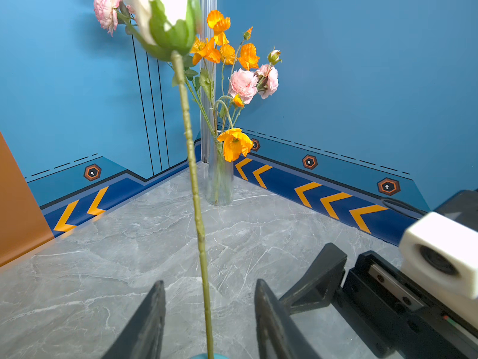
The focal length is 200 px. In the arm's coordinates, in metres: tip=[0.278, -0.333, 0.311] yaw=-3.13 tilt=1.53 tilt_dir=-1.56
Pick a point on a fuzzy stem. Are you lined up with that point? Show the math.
Fuzzy stem: at (176, 57)
Going straight down, the gripper lands: below the picture
Offset right in the picture ≈ -0.016 m
Offset up in the picture ≈ 0.038 m
Picture right, in the arm's axes = (cos(yaw), sin(yaw)) = (cos(-3.13), sin(-3.13)) = (-1.000, -0.012)
Picture up, in the arm's axes = (-sin(yaw), cos(yaw)) = (0.012, -1.000)
Move = offset right · picture right + offset up · picture up = -0.016 · (-1.000, -0.012) + 0.038 · (0.012, -1.000) = (0.016, -0.038) m
New position = tip + move = (0.278, -0.333) + (0.016, -0.038) = (0.294, -0.371) m
Length of the move = √(0.016² + (-0.038)²) = 0.041 m
Lined up (within 0.02 m)? 0.041 ≥ 0.02, so no
